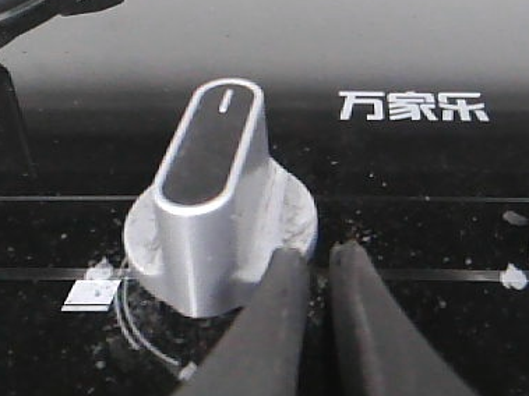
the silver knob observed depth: 12.6 cm.
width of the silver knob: 3.7 cm.
